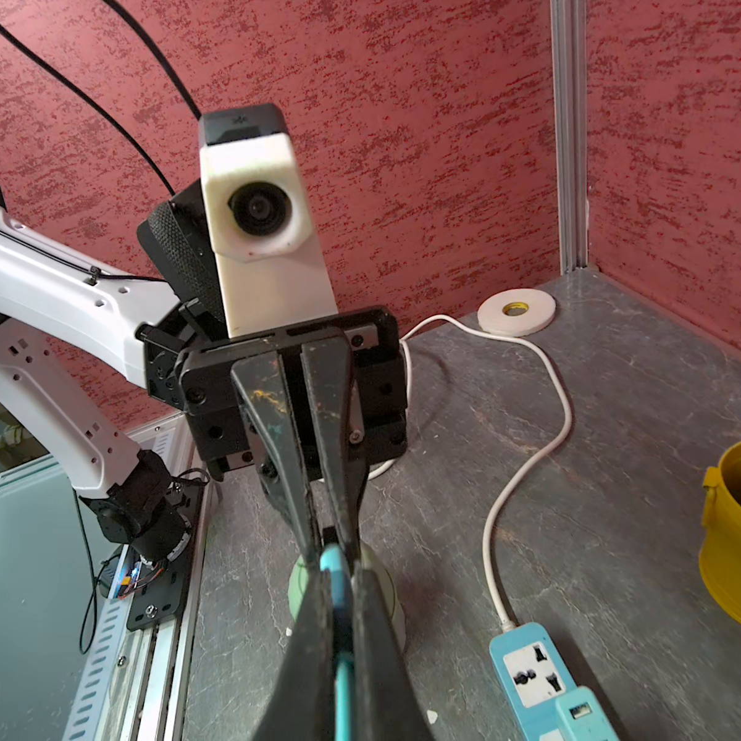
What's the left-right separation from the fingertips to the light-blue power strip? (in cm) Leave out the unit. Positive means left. -14
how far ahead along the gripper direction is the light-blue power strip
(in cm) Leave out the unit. 12
